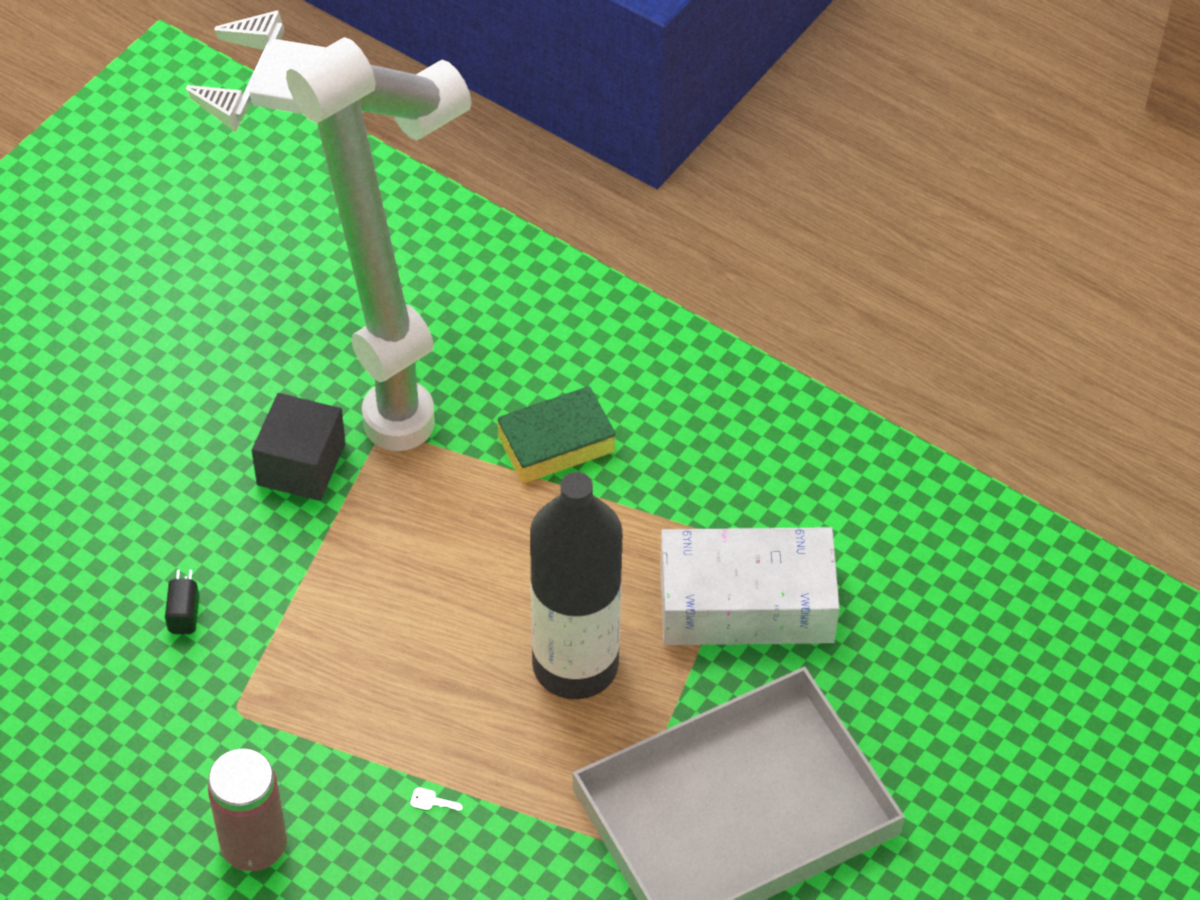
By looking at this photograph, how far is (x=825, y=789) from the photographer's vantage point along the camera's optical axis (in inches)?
105.51

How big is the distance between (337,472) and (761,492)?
45.1cm

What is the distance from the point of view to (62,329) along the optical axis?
3.012m

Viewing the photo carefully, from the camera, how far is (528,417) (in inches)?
114.34

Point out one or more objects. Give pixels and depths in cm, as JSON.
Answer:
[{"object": "plug", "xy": [182, 605], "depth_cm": 275.6}, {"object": "tray", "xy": [739, 798], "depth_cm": 267.3}]

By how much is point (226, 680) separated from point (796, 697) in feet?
1.883

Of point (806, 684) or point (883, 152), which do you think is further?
point (883, 152)

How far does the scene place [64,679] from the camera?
2.748 m

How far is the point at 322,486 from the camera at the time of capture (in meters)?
2.870

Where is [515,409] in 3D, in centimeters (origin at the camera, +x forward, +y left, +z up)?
(295.4, 9.1, 4.4)

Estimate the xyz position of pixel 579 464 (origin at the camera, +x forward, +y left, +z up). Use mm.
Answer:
(2912, 22, -15)

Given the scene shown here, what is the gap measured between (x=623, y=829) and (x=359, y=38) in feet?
7.197

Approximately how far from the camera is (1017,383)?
4121mm

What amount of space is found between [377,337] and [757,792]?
1.976 ft

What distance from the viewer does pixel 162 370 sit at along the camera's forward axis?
2.980 metres

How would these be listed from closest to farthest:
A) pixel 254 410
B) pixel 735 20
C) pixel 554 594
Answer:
pixel 554 594, pixel 254 410, pixel 735 20

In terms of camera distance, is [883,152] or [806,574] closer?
[806,574]

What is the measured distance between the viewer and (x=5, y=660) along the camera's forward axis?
276.1 cm
